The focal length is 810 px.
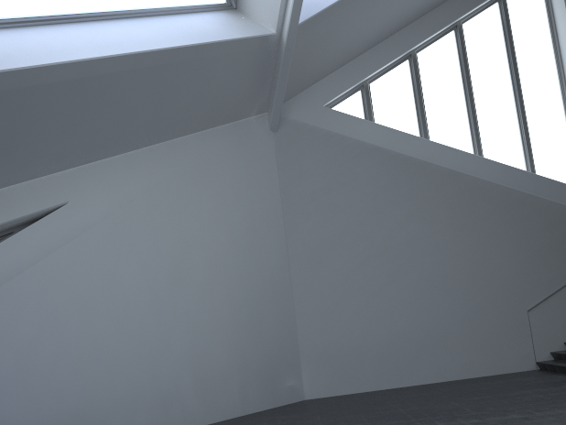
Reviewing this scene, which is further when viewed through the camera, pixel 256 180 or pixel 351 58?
pixel 351 58

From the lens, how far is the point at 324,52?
17.1 metres

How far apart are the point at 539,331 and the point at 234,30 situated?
9.40 metres

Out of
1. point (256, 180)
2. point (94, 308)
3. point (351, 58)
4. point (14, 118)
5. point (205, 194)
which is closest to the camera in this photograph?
point (14, 118)

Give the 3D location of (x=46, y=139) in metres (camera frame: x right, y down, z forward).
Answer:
(-3.37, -1.04, 11.38)

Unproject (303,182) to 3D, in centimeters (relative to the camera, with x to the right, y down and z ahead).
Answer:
(43, -63, 1720)

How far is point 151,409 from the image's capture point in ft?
41.3

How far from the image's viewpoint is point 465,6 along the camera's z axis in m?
19.0

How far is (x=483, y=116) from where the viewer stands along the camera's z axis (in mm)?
19314

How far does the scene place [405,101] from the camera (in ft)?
61.9

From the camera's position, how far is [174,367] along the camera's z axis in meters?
13.2

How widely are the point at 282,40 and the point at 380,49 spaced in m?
3.49

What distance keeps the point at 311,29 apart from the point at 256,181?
3219mm

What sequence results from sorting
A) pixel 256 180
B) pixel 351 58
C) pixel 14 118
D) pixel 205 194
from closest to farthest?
pixel 14 118, pixel 205 194, pixel 256 180, pixel 351 58

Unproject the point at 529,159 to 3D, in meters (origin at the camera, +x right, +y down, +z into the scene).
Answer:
(5.76, -1.23, 19.33)

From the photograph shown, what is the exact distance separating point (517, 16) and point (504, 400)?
10.9 meters

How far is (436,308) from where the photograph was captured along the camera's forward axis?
1752 centimetres

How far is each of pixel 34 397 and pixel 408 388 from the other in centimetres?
829

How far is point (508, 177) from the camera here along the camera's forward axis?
18.5m

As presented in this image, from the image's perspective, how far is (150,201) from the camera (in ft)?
44.1

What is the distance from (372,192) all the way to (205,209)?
441 cm

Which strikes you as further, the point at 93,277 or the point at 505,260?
the point at 505,260

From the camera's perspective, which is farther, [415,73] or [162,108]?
[415,73]
